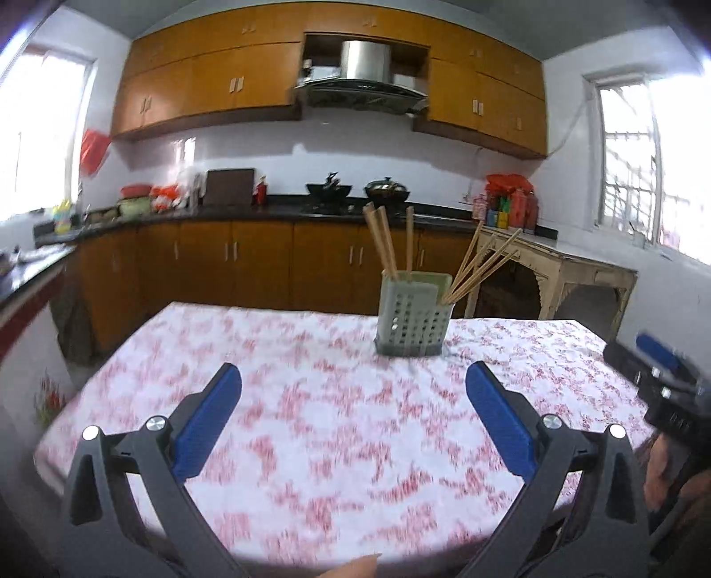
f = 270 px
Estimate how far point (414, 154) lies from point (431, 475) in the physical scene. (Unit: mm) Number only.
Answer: 2149
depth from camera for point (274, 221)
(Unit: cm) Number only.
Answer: 148.3
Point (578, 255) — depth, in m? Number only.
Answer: 0.893
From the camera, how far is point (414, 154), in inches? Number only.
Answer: 76.1
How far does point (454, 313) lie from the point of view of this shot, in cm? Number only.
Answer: 182.2
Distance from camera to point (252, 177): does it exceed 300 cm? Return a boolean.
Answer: false
